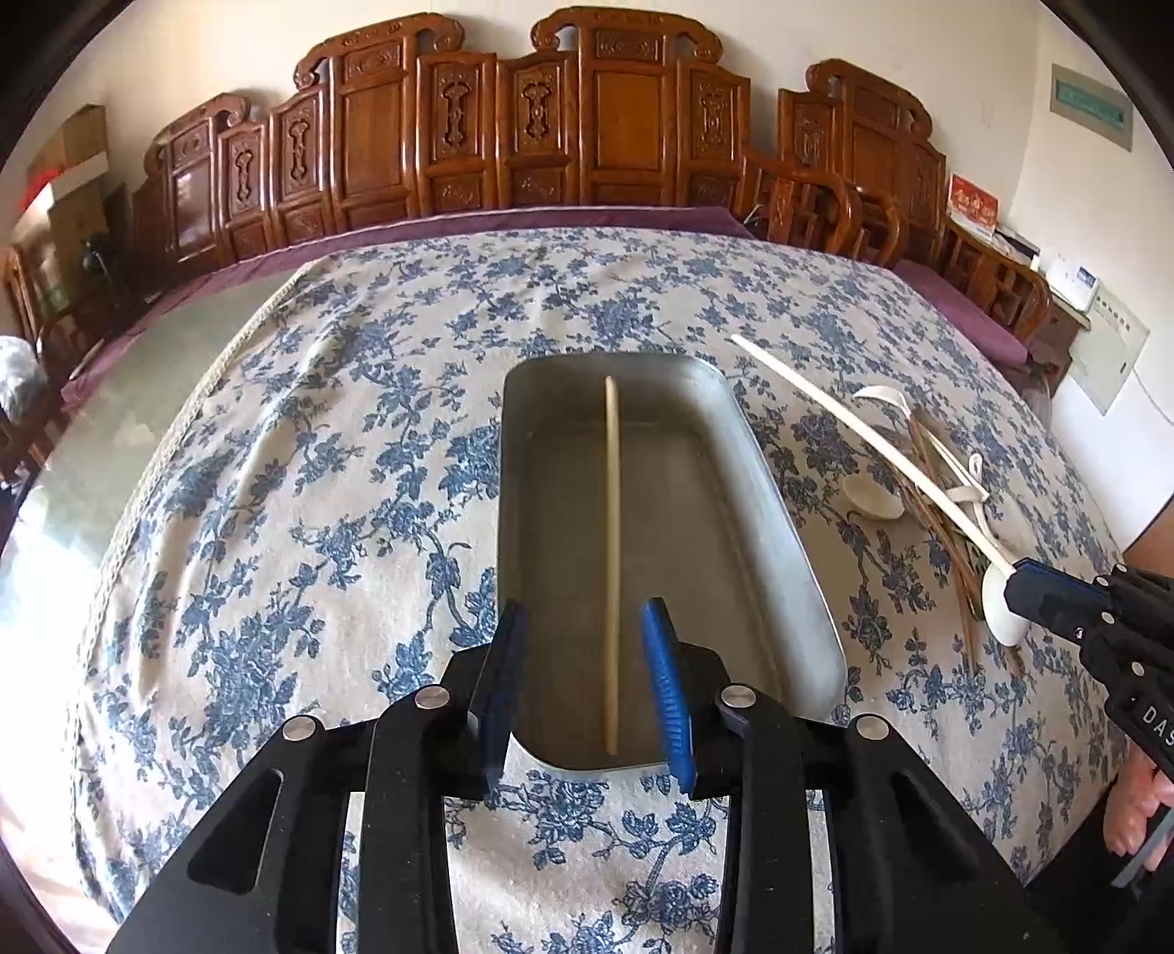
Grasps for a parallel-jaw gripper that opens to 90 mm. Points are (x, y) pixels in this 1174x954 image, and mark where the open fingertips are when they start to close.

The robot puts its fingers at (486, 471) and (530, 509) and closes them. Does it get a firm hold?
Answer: No

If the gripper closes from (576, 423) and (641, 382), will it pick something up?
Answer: No

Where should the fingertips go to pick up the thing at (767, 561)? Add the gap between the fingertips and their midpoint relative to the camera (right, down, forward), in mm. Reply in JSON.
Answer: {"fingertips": [[475, 459], [546, 452]], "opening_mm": 38, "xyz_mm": [-40, -23, 236]}

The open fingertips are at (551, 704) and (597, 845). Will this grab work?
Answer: Yes

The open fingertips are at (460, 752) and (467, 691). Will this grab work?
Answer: No

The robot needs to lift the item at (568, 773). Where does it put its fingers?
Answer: [[591, 809], [593, 745]]

